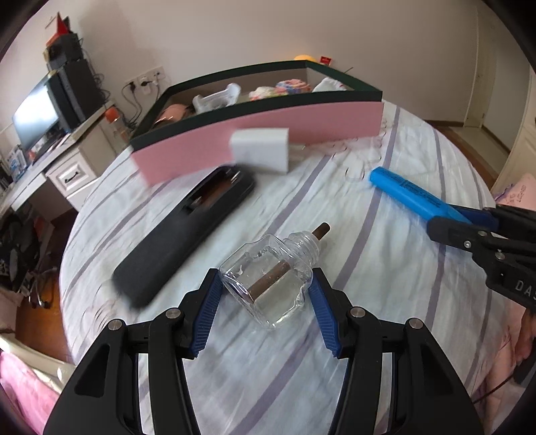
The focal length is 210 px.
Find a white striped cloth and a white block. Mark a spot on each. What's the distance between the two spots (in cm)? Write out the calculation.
White striped cloth: at (254, 379), depth ≈ 8.4 cm
White block: at (257, 148), depth ≈ 16.7 cm
Gap in the image plane ≈ 14.4 cm
Depth gap = 16.7 - 8.4 = 8.3 cm
Straight-line distance = √(gap in the image plane² + depth gap²) = √(14.4² + 8.3²) = 16.6 cm
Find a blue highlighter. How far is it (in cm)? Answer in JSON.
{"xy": [415, 198], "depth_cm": 12.6}
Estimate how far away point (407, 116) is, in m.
0.240
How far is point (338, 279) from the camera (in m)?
0.116
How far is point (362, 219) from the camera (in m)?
0.141
